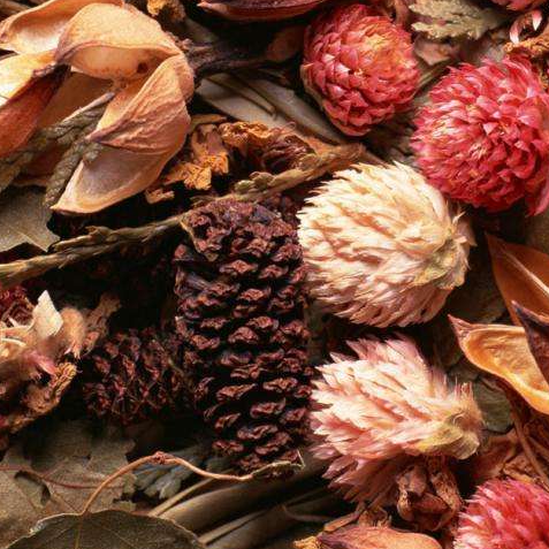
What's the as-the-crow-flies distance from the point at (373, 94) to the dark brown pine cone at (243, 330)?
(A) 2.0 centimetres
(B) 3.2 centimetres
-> (B) 3.2 centimetres
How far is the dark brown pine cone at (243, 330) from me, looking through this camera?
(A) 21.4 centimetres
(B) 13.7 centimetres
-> (A) 21.4 centimetres
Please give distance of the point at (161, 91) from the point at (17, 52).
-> 2.0 centimetres
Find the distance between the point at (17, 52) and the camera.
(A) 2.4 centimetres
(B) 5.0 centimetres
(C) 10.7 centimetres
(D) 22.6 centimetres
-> (D) 22.6 centimetres
